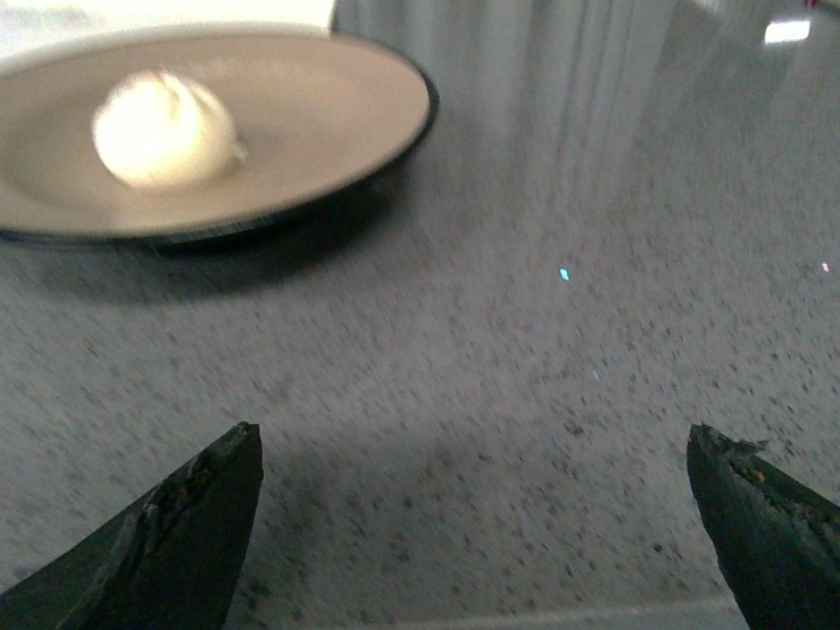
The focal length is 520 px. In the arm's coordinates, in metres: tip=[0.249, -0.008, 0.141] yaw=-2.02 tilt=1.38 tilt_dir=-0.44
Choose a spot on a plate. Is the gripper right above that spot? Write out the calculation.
Plate: pixel (324, 108)
Going straight down, the gripper lands at: (453, 564)
Error right in the image ≈ -0.062 m
Error up in the image ≈ 0.226 m
Image right, in the arm's axes = (cos(yaw), sin(yaw)) = (cos(-2.02), sin(-2.02)) = (-0.434, -0.901)
Image up, in the arm's axes = (-sin(yaw), cos(yaw)) = (0.901, -0.434)
Move = error right · image right + error up · image up = -0.062 · (-0.434, -0.901) + 0.226 · (0.901, -0.434) = (0.231, -0.042) m
Target = tip + move = (0.249, -0.008) + (0.231, -0.042) = (0.480, -0.050) m
Length of the move = √(0.231² + (-0.042)²) = 0.235 m
Lined up (within 0.02 m)? 0.235 ≥ 0.02, so no
